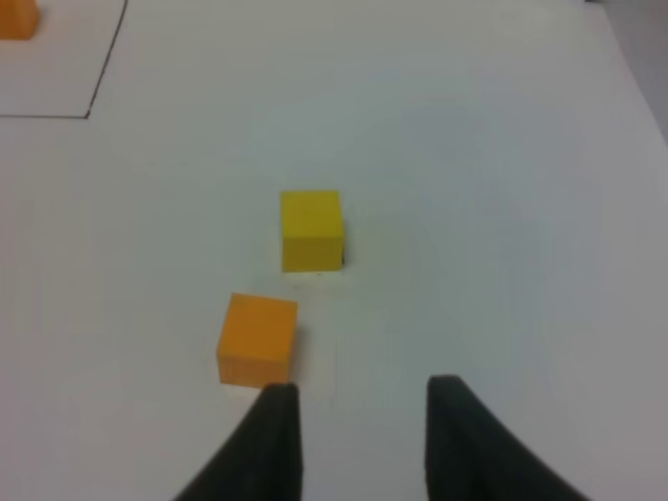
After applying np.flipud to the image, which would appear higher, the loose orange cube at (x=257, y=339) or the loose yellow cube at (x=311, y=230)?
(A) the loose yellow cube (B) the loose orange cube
B
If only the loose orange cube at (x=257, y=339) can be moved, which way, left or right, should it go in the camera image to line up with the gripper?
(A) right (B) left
A
